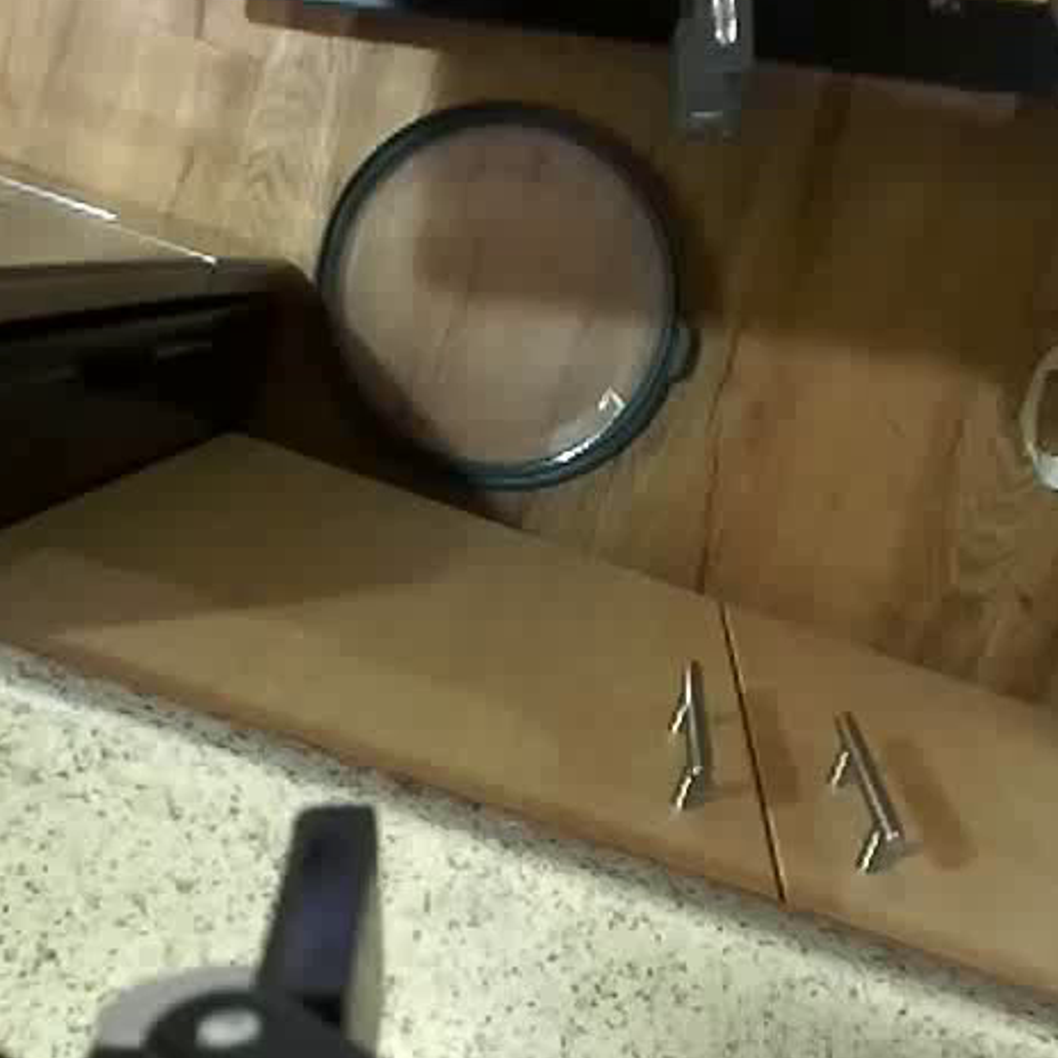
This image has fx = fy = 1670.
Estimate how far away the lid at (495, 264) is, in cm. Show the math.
Physical size ≈ 30.3 cm
Endpoints: (438, 115), (576, 473)
Size in pixels = √((576 − 438)² + (473 − 115)²) = 384 px
Distance = focal length × physical size / size in pixels = 1670 × 30.3 / 384 = 131.8 cm
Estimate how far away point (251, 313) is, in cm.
131.4
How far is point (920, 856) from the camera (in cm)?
80.6
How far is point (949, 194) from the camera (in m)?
1.338
